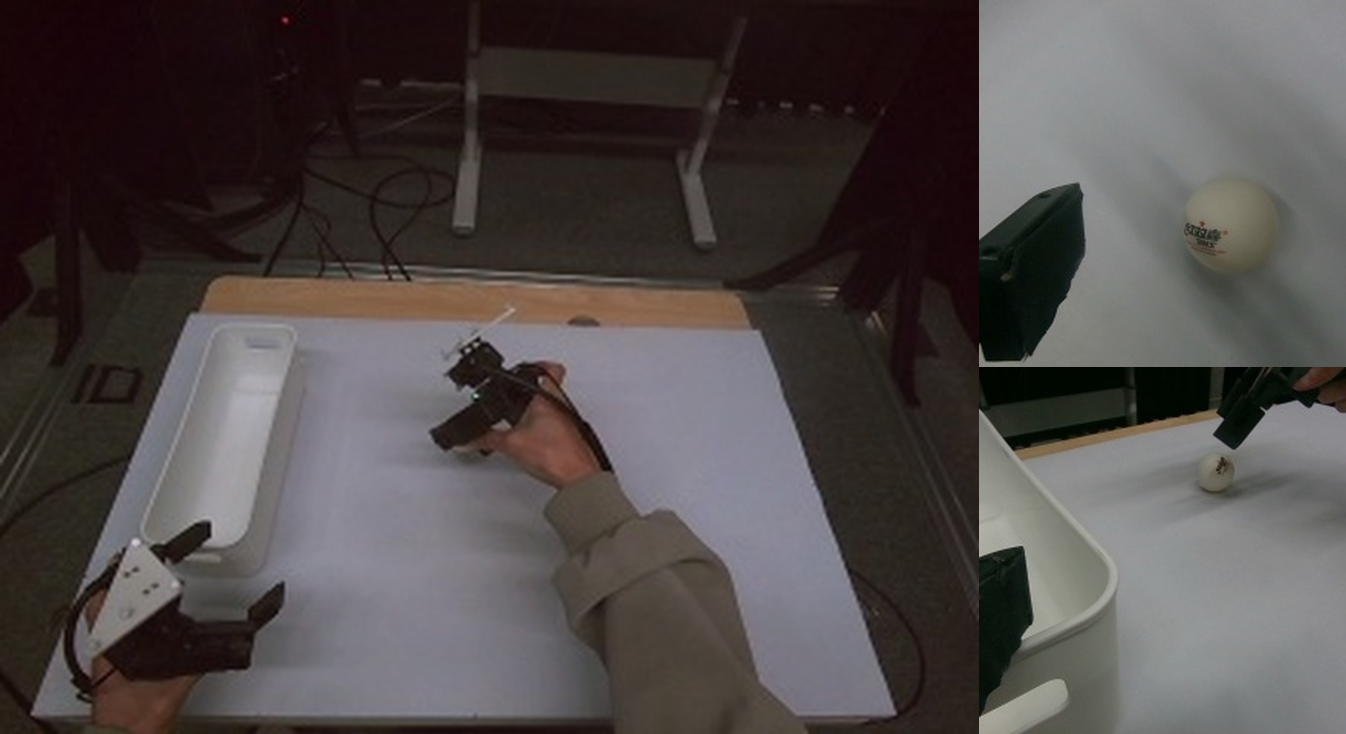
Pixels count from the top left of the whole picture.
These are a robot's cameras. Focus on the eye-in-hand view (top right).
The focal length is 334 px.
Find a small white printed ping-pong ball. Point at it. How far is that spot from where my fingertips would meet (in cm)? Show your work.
Where the fingertips would meet: pixel (1215, 202), depth ≈ 11.2 cm
Small white printed ping-pong ball: pixel (1230, 225), depth ≈ 12.2 cm
Ahead = object depth - fingertip depth = 12.2 - 11.2 = 1.0 cm
Right of the fingertips ≈ 0.6 cm
Down from the fingertips ≈ 0.9 cm
Total distance = √(ahead² + right² + down²) = √(1.0² + 0.6² + 0.9²) = 1.5 cm
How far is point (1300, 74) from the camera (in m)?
0.179
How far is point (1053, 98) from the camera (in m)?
0.182
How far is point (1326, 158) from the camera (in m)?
0.168
